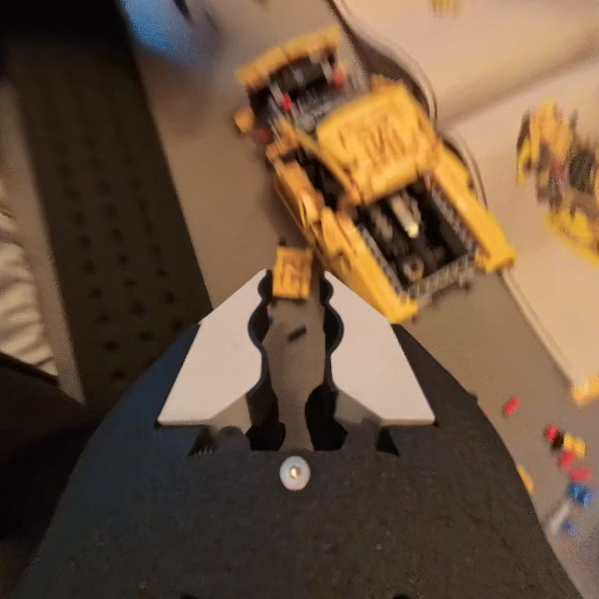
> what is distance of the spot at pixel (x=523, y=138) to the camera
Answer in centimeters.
About 20.3 cm from the camera.
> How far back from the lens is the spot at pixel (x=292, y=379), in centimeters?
Looks like 20.7 cm.
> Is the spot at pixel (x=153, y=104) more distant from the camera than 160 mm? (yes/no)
Yes.
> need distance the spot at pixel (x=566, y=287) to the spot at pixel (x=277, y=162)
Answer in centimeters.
Looks like 26.6 cm.
